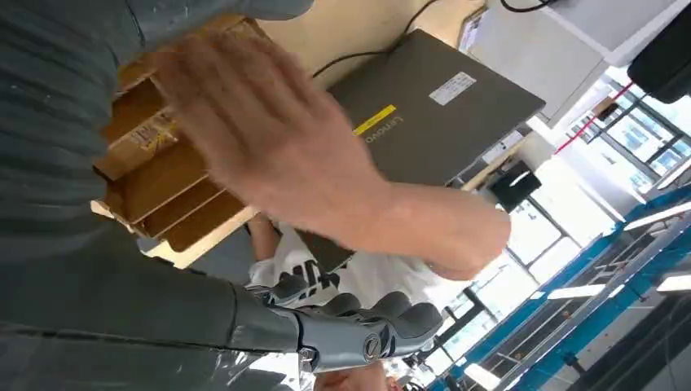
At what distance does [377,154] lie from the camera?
483mm

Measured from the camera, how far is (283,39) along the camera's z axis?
45.0 centimetres

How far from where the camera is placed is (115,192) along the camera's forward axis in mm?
345

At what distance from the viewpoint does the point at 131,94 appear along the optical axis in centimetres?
31.2

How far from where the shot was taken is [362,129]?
1.683ft
